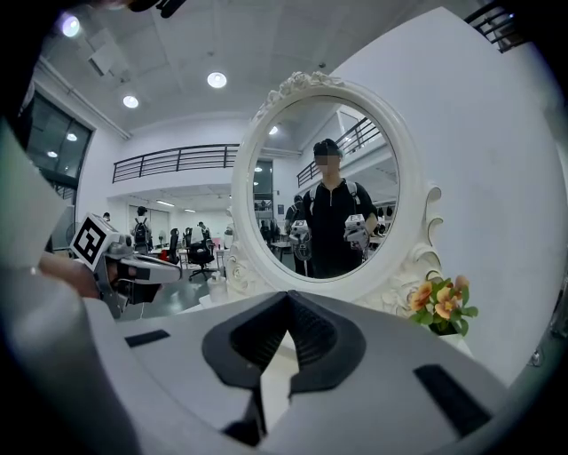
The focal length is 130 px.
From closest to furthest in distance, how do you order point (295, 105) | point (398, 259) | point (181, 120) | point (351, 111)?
point (398, 259) < point (351, 111) < point (295, 105) < point (181, 120)

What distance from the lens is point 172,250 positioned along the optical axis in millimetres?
2486

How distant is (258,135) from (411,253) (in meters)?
0.56

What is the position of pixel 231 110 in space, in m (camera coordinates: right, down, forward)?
(-1.619, -3.319, 2.980)

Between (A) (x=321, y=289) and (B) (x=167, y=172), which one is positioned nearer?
(A) (x=321, y=289)

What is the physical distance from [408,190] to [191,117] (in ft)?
17.06

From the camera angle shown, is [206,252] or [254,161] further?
[206,252]

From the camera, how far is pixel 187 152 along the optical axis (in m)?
3.16

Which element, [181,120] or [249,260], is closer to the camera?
[249,260]

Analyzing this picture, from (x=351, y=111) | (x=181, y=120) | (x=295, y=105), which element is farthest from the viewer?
(x=181, y=120)

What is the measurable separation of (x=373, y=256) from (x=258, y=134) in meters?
0.52

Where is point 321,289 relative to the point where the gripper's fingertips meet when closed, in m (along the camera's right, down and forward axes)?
(0.091, 0.103, 0.204)

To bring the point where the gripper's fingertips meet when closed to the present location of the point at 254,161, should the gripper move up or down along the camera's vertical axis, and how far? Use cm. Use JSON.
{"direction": "up", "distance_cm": 29.3}

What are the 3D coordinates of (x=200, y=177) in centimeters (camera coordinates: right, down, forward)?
(-255.2, -143.4, 339.1)

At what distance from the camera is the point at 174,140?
9.718 feet

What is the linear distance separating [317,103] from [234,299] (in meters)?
0.74

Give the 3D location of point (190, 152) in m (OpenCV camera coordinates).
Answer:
(-2.885, -2.196, 3.178)

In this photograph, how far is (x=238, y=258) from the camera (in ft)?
1.53

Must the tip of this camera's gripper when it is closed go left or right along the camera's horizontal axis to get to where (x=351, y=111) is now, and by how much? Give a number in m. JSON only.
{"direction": "right", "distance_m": 0.193}

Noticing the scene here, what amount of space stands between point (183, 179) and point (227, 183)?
1.40 meters

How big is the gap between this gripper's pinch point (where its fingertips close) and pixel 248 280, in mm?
385

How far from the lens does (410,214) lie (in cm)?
21.8

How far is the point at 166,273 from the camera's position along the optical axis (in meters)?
0.18

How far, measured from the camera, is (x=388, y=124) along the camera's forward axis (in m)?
0.22

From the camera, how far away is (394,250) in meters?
0.23

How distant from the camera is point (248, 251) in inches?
16.47

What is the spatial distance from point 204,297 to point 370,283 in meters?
0.53
